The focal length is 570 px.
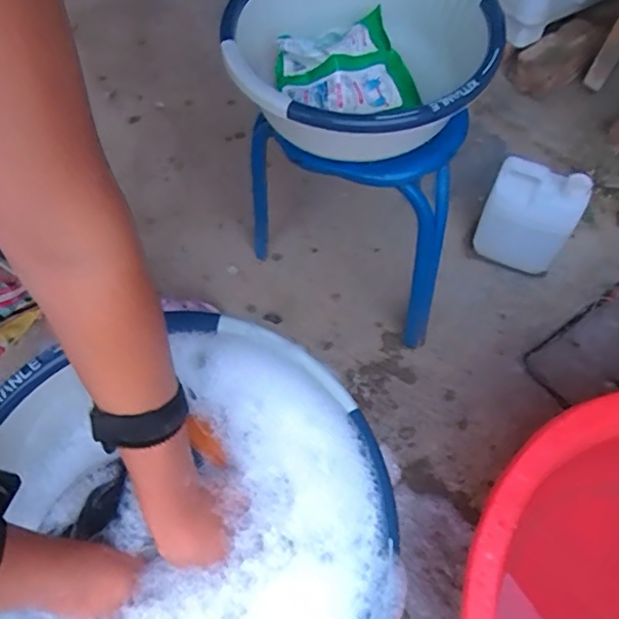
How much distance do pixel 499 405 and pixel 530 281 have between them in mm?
282

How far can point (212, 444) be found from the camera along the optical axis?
47.5cm

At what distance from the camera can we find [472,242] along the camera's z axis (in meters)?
1.192

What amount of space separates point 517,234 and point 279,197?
505 millimetres

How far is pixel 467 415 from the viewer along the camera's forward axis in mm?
1045

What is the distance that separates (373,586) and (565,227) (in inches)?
31.11

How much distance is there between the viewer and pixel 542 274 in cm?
112.4

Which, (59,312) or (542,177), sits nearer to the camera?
(59,312)

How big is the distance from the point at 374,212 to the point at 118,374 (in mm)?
938

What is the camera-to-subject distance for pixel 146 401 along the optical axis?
1.139 ft

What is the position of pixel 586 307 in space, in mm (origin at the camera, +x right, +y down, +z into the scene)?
(540, -5, 1142)

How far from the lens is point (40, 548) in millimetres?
370

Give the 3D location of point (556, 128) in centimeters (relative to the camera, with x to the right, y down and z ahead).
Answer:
(52.7, -38.9, 123.2)

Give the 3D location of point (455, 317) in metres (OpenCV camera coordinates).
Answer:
(0.287, 0.015, 1.143)

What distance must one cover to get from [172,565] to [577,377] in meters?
0.889

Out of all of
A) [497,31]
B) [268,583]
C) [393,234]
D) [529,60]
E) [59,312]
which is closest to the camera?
[59,312]

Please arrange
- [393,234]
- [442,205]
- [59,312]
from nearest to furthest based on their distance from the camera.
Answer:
[59,312] → [442,205] → [393,234]

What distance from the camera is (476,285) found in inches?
46.13

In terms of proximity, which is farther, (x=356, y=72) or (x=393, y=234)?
(x=393, y=234)

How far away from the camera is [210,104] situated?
1549 millimetres

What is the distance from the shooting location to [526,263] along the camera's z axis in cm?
111.4

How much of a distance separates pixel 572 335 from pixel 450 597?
1.745 ft

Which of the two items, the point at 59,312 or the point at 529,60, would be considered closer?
the point at 59,312
